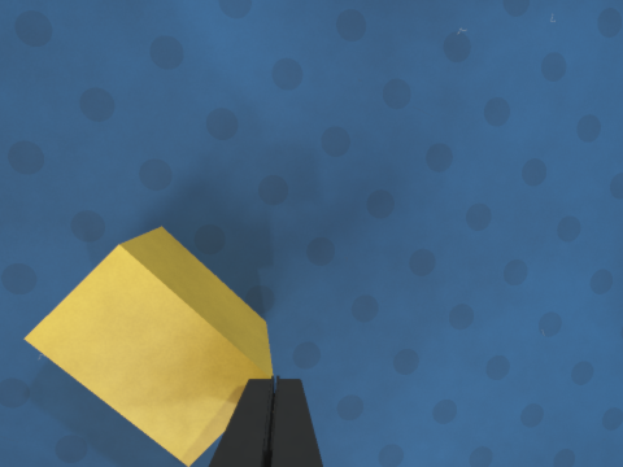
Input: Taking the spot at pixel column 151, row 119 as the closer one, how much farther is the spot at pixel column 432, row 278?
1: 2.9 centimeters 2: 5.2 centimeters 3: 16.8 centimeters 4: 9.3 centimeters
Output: 1
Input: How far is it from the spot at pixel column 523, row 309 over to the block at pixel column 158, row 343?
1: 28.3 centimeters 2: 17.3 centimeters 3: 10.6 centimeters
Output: 2
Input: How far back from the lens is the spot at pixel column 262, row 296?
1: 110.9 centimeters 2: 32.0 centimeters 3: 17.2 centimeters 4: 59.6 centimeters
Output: 3
